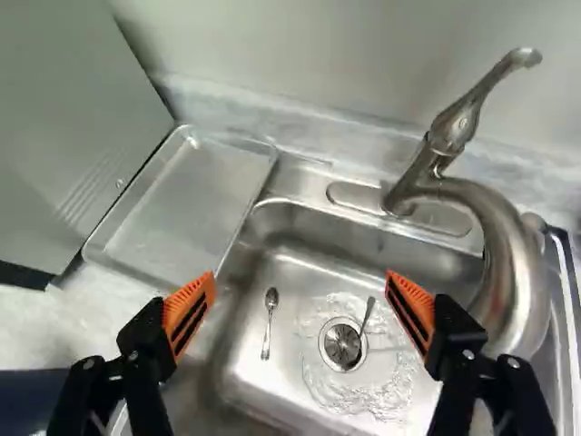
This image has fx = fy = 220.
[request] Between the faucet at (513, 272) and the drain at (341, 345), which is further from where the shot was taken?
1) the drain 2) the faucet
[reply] 1)
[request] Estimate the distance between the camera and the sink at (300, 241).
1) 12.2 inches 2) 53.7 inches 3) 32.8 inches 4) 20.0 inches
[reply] 4)
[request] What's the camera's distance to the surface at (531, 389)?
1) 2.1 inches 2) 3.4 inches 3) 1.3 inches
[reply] 2)
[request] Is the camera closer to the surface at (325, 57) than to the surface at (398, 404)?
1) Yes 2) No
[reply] 1)
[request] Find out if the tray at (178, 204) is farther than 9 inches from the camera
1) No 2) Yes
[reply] 2)
